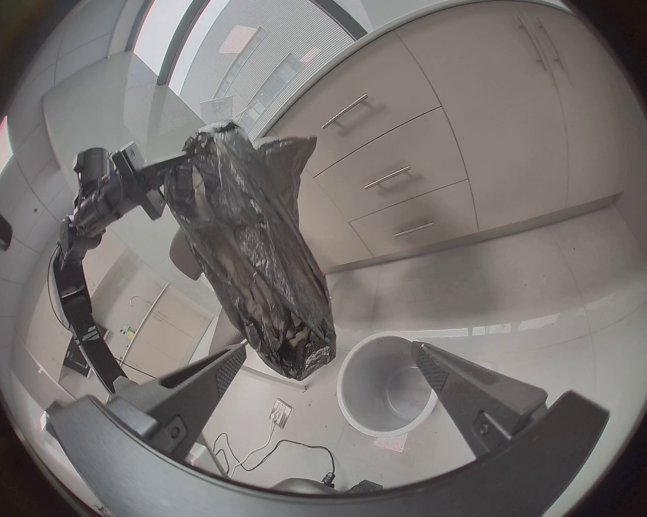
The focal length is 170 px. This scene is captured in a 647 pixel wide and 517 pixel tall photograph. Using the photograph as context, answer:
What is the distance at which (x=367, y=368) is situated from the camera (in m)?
0.427

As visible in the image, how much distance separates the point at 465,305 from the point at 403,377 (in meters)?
0.319

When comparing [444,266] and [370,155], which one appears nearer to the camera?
[370,155]

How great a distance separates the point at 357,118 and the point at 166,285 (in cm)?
257.1

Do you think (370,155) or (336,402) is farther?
(336,402)

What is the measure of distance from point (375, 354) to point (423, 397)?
8.72 inches

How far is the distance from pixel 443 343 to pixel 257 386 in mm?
966

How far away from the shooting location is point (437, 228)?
1.846ft

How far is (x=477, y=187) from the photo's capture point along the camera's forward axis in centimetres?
39.8

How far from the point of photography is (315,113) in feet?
1.330

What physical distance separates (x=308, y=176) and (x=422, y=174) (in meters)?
0.374

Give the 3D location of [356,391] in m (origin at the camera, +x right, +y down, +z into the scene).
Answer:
(0.085, 0.348, 0.383)

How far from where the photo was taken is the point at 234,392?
0.892m

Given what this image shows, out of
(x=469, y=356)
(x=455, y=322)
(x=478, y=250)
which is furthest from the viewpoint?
(x=478, y=250)

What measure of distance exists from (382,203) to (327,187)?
0.204 meters

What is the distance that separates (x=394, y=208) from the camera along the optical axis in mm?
568

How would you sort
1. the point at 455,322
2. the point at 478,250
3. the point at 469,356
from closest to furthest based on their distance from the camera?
the point at 469,356 → the point at 455,322 → the point at 478,250

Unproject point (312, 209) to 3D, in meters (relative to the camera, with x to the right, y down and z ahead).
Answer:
(-0.046, -0.196, 0.696)

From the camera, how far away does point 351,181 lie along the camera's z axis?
54.7 centimetres

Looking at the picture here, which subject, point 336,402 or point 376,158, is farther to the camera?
point 336,402

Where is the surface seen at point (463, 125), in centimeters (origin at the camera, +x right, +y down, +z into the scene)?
(35.1, -33.3, 29.6)

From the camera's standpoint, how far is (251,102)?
0.774 meters

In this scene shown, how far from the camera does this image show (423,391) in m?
0.401
